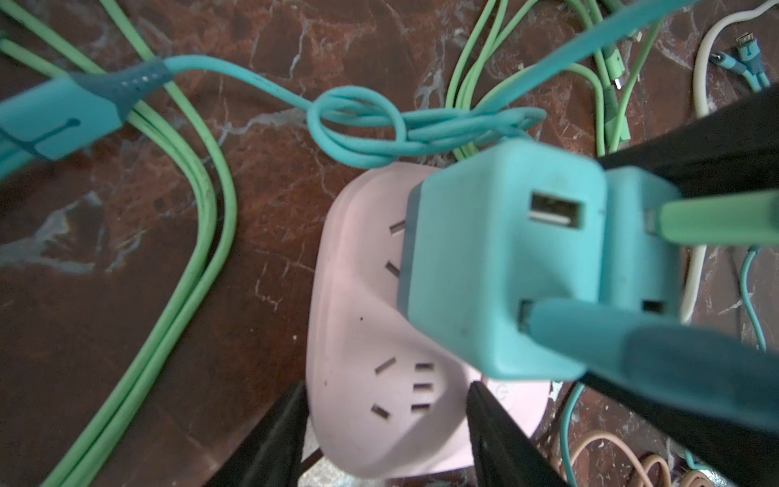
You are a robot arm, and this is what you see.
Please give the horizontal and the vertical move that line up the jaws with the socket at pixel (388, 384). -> right by 1 mm; up by 12 mm
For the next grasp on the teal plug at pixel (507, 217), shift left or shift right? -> right
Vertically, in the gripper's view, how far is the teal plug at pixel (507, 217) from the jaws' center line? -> up by 70 mm
